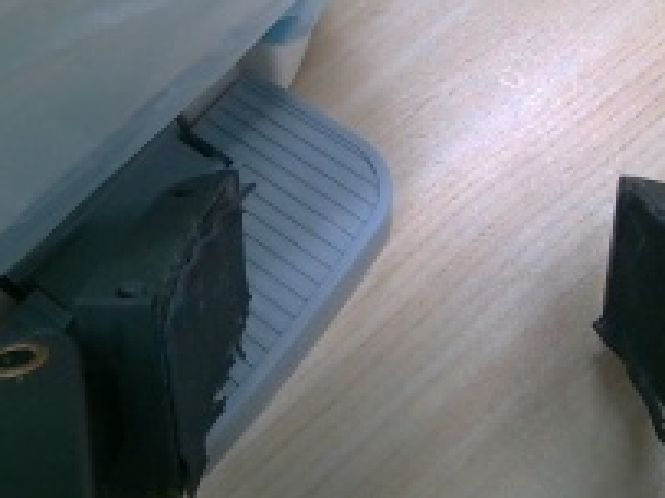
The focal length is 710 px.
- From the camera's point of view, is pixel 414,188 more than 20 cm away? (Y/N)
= N
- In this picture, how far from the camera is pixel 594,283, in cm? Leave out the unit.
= 12.0
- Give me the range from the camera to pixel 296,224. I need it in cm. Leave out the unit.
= 12.5
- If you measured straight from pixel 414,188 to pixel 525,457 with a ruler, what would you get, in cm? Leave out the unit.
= 5.2
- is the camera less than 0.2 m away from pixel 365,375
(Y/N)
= Y
